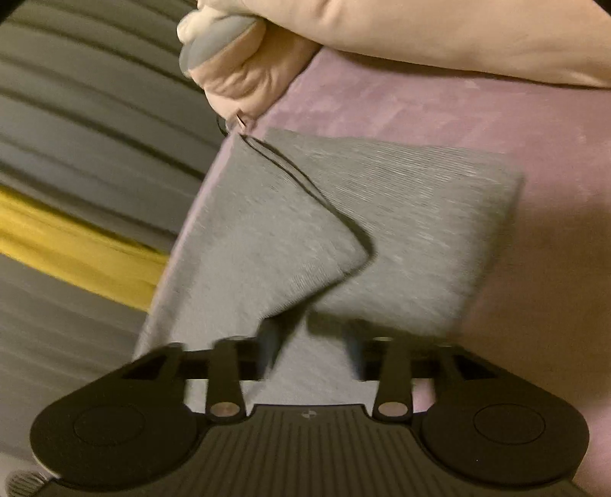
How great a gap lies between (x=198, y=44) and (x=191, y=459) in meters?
0.41

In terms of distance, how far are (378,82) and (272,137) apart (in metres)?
0.14

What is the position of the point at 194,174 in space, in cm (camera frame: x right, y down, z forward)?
(-48.1, -36.7, 110.5)

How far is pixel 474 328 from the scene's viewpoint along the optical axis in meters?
0.12

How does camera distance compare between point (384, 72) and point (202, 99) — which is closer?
point (384, 72)

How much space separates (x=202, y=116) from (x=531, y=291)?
124.8cm

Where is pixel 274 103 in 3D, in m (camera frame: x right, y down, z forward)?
(-0.049, -0.225, 0.363)

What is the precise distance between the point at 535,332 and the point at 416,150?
132 millimetres

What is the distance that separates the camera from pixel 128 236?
3.405 ft

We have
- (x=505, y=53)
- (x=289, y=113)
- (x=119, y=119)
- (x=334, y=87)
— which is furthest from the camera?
(x=119, y=119)

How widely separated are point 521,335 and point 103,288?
4.517ft

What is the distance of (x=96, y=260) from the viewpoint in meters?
0.98

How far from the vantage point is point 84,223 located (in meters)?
0.91

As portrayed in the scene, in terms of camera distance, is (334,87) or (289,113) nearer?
(334,87)

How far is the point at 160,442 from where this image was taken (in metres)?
0.04

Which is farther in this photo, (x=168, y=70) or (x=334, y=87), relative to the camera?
(x=168, y=70)

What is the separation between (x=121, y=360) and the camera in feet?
3.86

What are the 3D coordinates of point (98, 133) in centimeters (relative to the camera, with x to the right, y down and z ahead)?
(-81.9, -50.1, 81.4)

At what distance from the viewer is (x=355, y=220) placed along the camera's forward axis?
189mm

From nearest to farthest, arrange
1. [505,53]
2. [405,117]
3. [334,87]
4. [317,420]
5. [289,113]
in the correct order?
[317,420] < [505,53] < [405,117] < [334,87] < [289,113]

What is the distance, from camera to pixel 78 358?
1.03 metres

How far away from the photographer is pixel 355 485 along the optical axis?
0.04 metres

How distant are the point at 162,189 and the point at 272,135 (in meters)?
0.93
